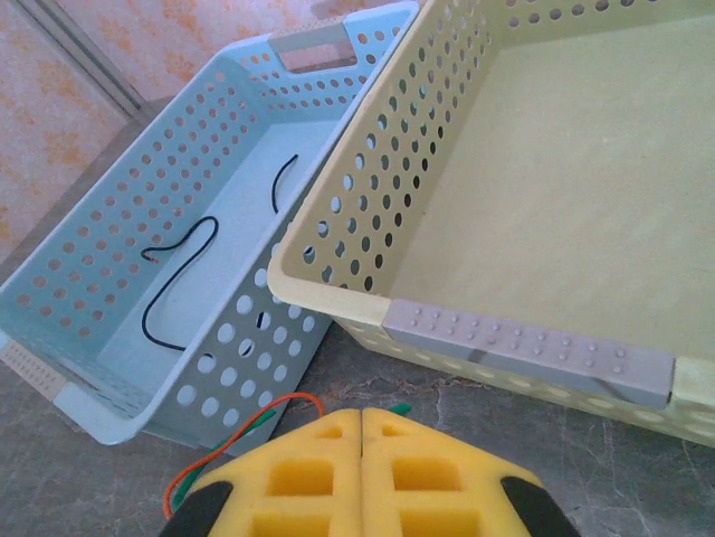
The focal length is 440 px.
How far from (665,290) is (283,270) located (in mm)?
165

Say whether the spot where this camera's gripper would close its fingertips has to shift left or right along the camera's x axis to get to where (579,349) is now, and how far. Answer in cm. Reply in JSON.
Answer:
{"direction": "right", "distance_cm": 5.6}

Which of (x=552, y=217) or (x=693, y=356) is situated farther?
(x=552, y=217)

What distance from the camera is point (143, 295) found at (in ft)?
1.17

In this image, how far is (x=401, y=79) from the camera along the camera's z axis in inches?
9.71

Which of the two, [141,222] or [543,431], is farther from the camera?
[141,222]

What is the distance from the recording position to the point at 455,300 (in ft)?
0.76

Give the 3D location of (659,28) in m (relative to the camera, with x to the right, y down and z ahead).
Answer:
(0.193, -0.153, 0.280)

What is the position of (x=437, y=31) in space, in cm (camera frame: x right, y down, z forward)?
(4.7, -14.5, 27.0)

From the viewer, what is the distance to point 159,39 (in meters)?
0.55

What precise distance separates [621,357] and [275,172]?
325mm

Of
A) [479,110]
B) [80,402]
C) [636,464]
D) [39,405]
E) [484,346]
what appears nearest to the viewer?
[484,346]

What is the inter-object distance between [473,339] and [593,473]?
8.9 centimetres

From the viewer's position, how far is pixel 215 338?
0.18 meters

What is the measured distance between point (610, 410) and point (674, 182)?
126 mm

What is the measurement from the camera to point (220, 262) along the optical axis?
0.34 m

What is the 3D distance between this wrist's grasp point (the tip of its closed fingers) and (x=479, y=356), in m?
0.05

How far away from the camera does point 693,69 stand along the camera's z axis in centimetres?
25.0

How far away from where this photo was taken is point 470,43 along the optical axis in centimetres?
30.6

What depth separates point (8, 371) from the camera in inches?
15.21

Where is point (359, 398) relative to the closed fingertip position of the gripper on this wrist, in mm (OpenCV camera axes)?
(-2, 34, 131)

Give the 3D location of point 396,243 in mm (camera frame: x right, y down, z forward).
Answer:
(20, -12, 254)

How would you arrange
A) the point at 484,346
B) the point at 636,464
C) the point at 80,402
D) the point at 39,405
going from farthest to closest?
the point at 39,405
the point at 80,402
the point at 636,464
the point at 484,346

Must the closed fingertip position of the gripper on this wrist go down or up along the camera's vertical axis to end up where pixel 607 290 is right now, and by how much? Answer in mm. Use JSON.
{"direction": "up", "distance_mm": 24}

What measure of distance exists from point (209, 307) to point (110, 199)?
11.5 cm

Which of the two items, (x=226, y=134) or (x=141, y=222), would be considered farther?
(x=226, y=134)

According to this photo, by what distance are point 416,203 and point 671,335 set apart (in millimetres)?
146
